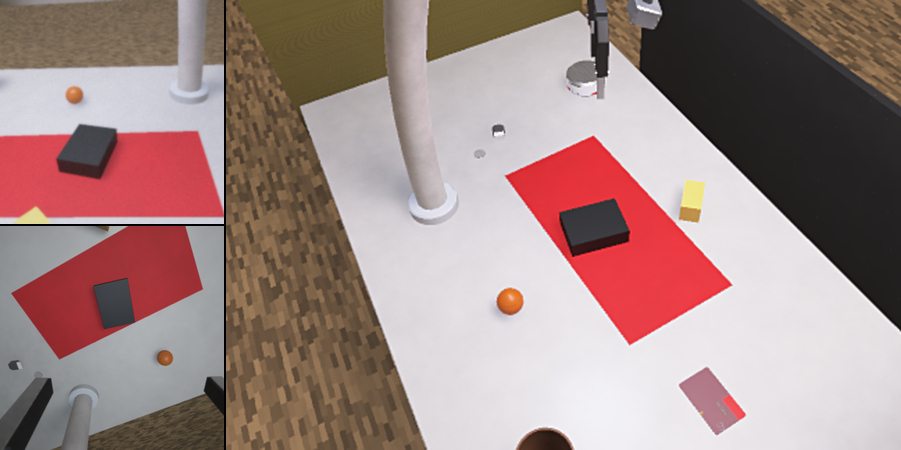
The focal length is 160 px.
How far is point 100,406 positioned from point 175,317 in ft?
1.167

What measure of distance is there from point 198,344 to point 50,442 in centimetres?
58.7

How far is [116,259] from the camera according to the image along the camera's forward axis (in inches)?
14.20

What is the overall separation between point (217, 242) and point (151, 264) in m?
0.155

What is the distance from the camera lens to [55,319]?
407mm

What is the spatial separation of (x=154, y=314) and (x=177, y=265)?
0.123 metres

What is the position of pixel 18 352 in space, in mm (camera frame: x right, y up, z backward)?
(-253, -40, -439)

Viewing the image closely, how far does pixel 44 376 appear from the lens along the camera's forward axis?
468 mm

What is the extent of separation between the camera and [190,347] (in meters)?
0.445

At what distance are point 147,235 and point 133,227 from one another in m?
0.034

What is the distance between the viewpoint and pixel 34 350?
0.438 metres

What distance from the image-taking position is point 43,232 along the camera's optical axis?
34.1 cm

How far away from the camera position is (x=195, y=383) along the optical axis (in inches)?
19.34

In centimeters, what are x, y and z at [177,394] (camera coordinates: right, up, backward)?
(21.0, -18.2, -50.5)

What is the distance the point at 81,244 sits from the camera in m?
0.350

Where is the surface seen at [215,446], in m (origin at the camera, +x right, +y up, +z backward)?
(1.143, -1.201, -1.734)

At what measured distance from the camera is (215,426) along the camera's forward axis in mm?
1621
